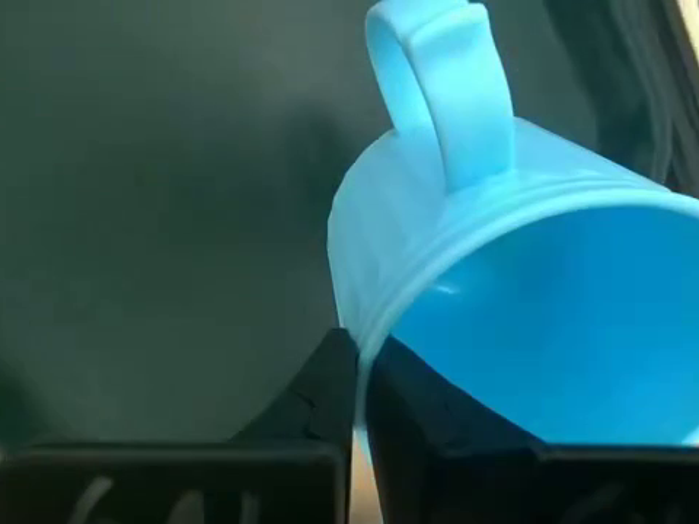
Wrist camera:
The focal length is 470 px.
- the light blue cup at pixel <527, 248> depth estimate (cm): 15.5
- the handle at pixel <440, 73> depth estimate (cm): 9.5
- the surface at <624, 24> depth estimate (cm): 21.7
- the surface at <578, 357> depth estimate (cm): 14.5
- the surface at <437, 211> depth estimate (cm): 10.2
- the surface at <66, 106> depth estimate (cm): 19.4
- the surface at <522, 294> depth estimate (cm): 16.0
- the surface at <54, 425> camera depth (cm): 22.1
